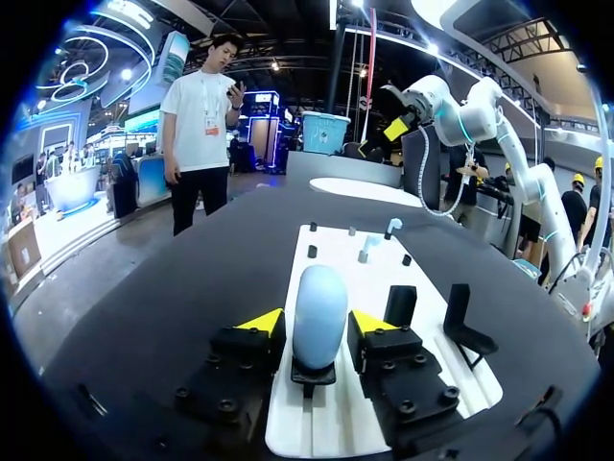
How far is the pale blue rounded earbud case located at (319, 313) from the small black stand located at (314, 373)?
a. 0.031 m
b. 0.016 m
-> a. 0.031 m
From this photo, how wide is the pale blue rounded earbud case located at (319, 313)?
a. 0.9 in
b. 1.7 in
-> a. 0.9 in
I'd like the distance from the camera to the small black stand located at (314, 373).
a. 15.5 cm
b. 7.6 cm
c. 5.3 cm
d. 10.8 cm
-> b. 7.6 cm
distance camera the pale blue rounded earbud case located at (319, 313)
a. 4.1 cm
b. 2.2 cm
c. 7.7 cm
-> c. 7.7 cm
